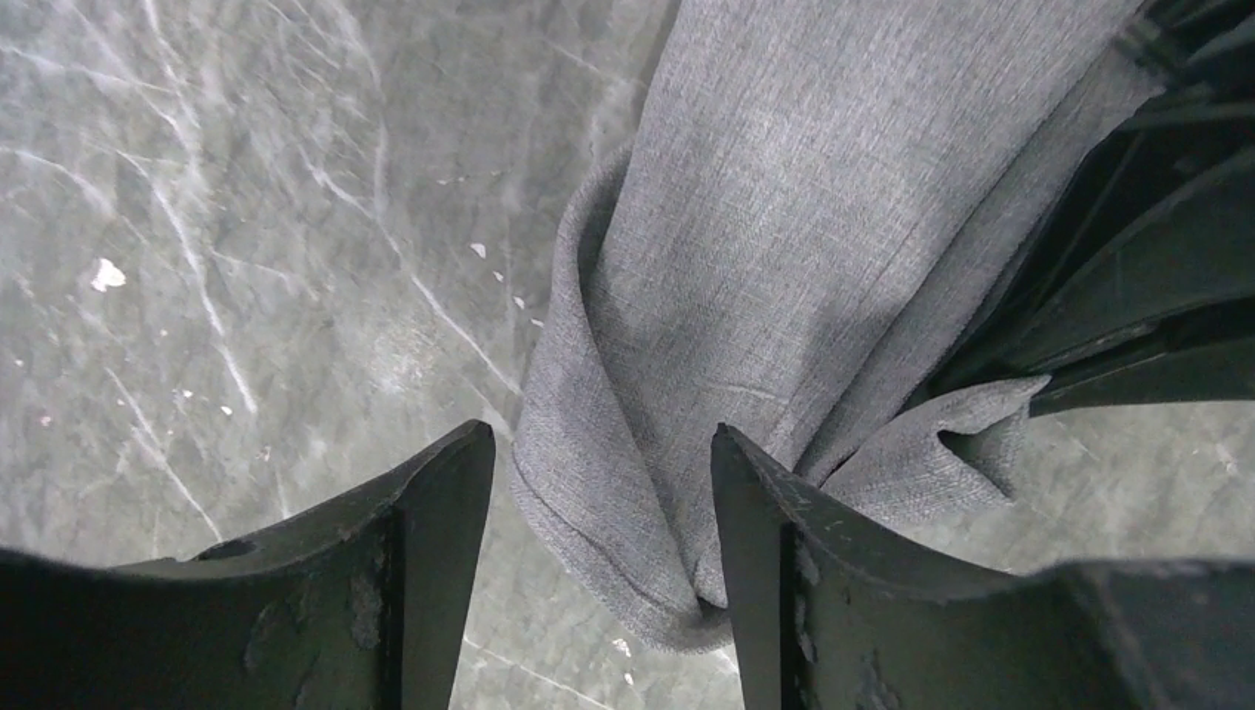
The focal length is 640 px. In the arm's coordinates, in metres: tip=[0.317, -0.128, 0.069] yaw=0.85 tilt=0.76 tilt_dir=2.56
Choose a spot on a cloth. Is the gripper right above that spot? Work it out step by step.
Cloth: pixel (791, 240)
Spot straight below the gripper: (614, 413)
Error right in the picture: about 0.046 m
Error up in the picture: about 0.047 m
Picture right, in the arm's axes = (cos(yaw), sin(yaw)) = (cos(0.85), sin(0.85)) = (0.660, 0.751)
Picture up, in the arm's axes = (-sin(yaw), cos(yaw)) = (-0.751, 0.660)
Move = error right * picture right + error up * picture up = 0.046 * (0.660, 0.751) + 0.047 * (-0.751, 0.660) = (-0.005, 0.066) m
Goal = tip + move = (0.317, -0.128) + (-0.005, 0.066) = (0.312, -0.062) m
Length of the move = sqrt((-0.005)^2 + 0.066^2) = 0.066 m
Lined up (within 0.02 m)? 0.066 >= 0.02, so no
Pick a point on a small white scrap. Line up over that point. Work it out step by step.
Small white scrap: pixel (111, 277)
Spot straight below the gripper: (614, 413)
Error right in the picture: about -0.185 m
Error up in the picture: about 0.035 m
Picture right, in the arm's axes = (cos(yaw), sin(yaw)) = (cos(0.85), sin(0.85)) = (0.660, 0.751)
Picture up, in the arm's axes = (-sin(yaw), cos(yaw)) = (-0.751, 0.660)
Move = error right * picture right + error up * picture up = -0.185 * (0.660, 0.751) + 0.035 * (-0.751, 0.660) = (-0.148, -0.116) m
Goal = tip + move = (0.317, -0.128) + (-0.148, -0.116) = (0.169, -0.244) m
Length of the move = sqrt((-0.148)^2 + (-0.116)^2) = 0.188 m
Lined up before the move (within 0.02 m)? 0.188 >= 0.02, so no
